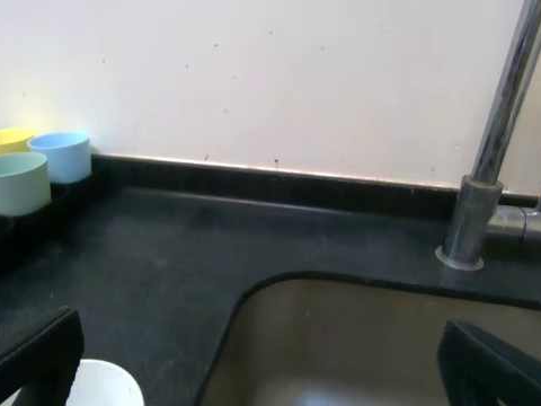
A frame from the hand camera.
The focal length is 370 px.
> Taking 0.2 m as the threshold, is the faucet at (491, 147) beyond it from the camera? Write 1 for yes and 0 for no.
1
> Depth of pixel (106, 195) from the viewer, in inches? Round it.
About 21 in.
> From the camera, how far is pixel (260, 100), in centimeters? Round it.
About 46 cm.
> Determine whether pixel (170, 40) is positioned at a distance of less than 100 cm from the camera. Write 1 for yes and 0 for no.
1
